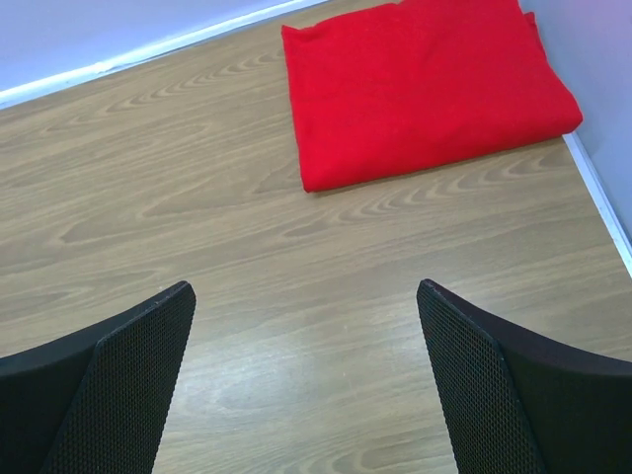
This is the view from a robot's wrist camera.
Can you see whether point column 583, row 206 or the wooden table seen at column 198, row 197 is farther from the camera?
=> the wooden table seen at column 198, row 197
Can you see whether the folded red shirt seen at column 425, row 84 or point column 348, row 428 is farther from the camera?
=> the folded red shirt seen at column 425, row 84
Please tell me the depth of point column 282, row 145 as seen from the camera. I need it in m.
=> roughly 0.431 m
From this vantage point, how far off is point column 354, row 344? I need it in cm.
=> roughly 34.2 cm
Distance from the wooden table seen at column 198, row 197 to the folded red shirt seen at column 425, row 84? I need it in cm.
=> roughly 26.6 cm
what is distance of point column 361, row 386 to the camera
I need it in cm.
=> roughly 32.9 cm
